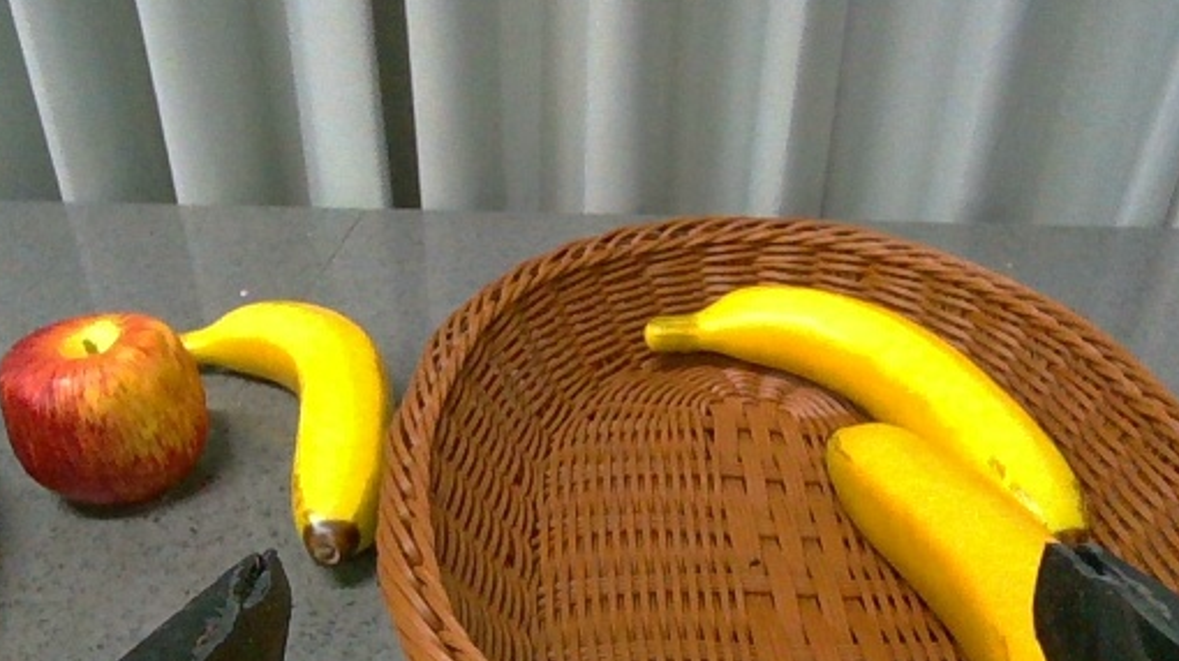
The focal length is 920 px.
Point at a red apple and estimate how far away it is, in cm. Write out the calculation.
Location: (102, 400)
Edges: (82, 317), (128, 501)
Size in pixels = sqrt((128 - 82)**2 + (501 - 317)**2) = 190 px
Actual size ~ 7.2 cm
Depth = focal length * actual size / size in pixels = 920 * 7.2 / 190 = 34.9 cm
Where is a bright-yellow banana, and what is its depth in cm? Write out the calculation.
Location: (847, 343)
Edges: (713, 303), (1067, 463)
Size in pixels = sqrt((1067 - 713)**2 + (463 - 303)**2) = 388 px
Actual size ~ 15.7 cm
Depth = focal length * actual size / size in pixels = 920 * 15.7 / 388 = 37.2 cm
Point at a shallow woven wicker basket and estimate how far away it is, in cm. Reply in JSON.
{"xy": [641, 608], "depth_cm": 29.7}
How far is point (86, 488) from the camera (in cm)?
33.8
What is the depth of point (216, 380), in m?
0.44
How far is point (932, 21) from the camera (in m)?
0.60
